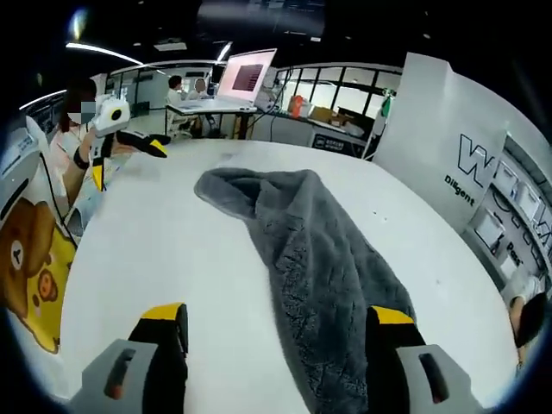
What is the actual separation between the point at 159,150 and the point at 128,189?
10.2 cm

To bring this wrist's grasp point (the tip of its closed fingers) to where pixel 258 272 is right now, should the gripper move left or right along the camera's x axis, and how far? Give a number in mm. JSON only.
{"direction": "left", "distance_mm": 34}

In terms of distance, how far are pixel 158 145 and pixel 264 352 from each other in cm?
37.4

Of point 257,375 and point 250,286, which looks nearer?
point 257,375

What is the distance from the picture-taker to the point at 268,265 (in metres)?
0.220

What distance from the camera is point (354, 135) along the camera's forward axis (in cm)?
218.2

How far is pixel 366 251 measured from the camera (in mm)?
259

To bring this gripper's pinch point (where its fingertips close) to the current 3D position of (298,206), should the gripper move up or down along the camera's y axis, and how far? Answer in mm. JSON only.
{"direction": "up", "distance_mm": 76}

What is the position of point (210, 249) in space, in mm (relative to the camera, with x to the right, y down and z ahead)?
(-84, 35, 218)

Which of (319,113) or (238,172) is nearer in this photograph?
(238,172)

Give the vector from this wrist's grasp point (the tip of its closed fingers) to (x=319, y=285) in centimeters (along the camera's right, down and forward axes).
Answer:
(3.2, 0.9, 4.7)

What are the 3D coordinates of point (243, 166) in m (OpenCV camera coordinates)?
(-0.085, -0.142, 0.442)

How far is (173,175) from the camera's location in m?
0.341

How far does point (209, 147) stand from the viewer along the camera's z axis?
519 millimetres

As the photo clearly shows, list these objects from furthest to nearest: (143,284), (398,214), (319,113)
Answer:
(319,113) → (398,214) → (143,284)

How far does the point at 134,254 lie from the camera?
0.576 ft

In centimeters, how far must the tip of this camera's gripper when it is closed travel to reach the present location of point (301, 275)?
5.4

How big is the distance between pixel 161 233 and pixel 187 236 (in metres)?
0.040

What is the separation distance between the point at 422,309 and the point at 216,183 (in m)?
0.418

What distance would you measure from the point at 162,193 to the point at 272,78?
179.51 inches

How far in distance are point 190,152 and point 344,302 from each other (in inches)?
20.55

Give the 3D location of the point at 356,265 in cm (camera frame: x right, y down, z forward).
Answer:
(11.1, 6.1, 23.3)

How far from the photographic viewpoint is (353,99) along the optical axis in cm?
301.1

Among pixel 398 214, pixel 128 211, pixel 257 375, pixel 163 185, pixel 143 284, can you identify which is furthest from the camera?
pixel 398 214

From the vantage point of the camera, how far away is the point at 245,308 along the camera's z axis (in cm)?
16.9

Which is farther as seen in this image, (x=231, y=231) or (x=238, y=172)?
(x=238, y=172)

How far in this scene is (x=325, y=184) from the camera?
46.3 centimetres
